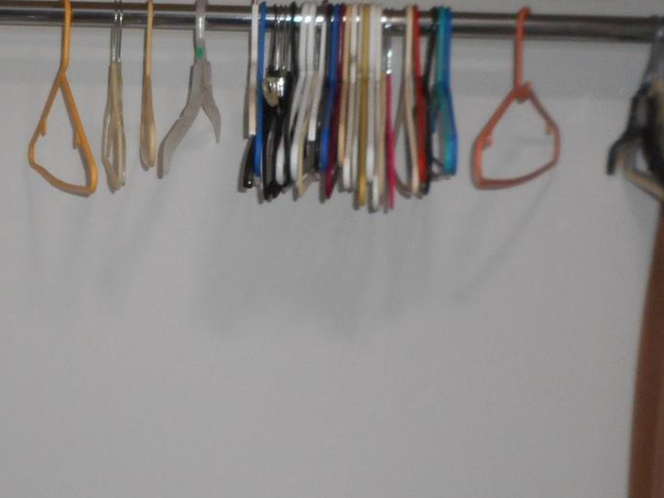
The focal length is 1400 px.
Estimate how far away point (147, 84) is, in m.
1.73
